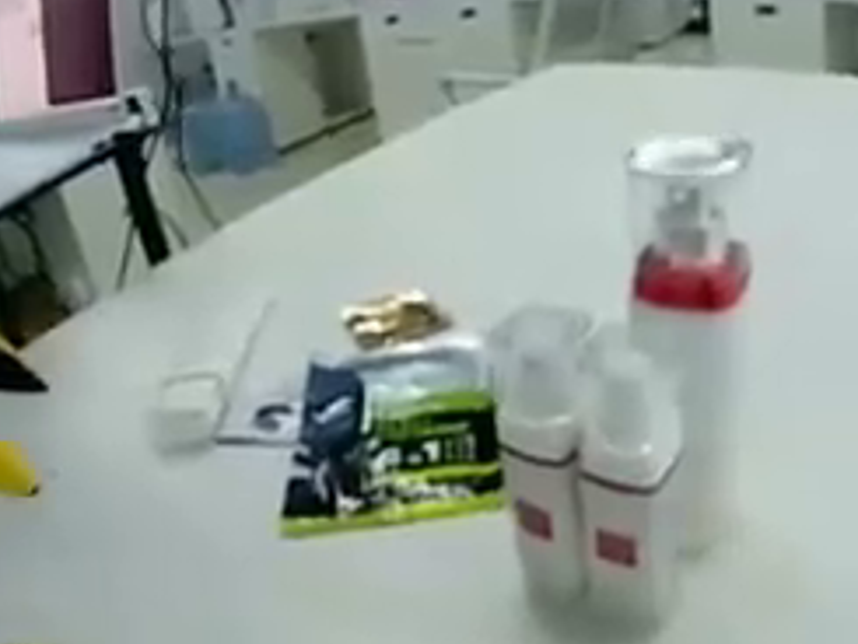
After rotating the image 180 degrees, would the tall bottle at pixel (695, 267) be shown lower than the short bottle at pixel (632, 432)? yes
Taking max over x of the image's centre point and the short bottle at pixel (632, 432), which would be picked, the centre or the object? the object
